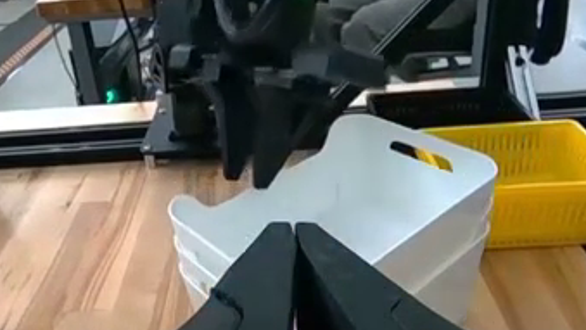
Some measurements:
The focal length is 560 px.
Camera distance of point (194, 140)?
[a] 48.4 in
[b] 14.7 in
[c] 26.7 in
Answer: c
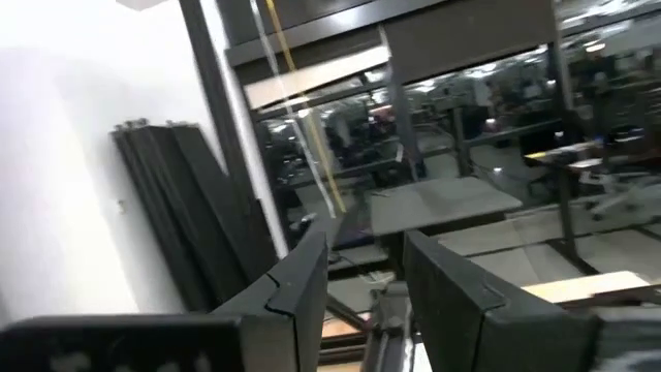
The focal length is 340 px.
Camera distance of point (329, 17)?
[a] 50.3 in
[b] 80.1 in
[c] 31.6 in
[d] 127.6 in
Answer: d
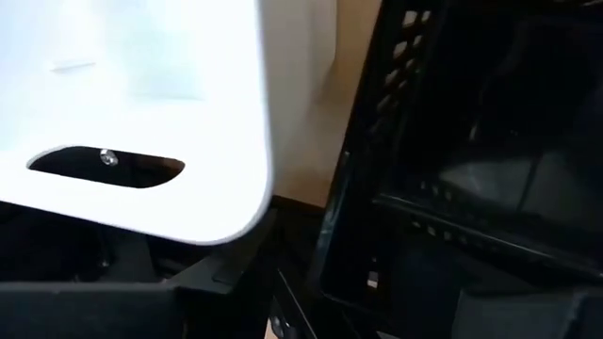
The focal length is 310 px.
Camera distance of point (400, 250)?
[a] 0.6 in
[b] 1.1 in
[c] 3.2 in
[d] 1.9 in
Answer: c
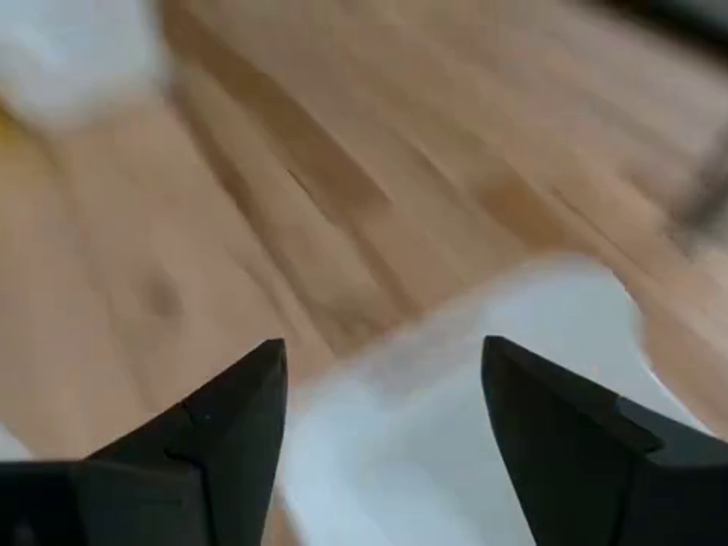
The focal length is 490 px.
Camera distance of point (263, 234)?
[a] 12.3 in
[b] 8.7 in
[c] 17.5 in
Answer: a
